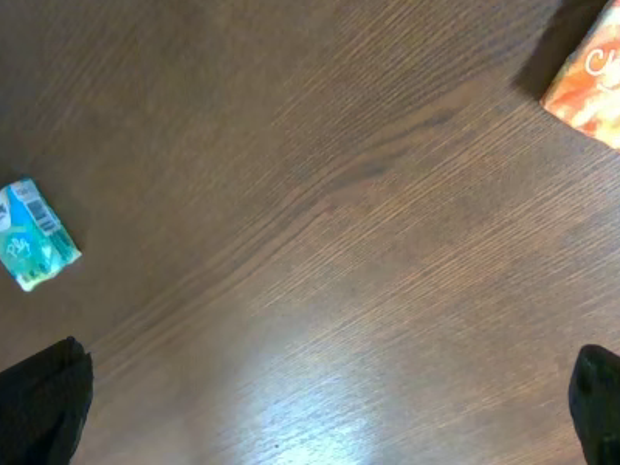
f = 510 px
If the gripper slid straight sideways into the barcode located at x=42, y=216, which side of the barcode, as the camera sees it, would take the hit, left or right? right
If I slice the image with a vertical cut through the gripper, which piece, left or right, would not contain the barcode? right
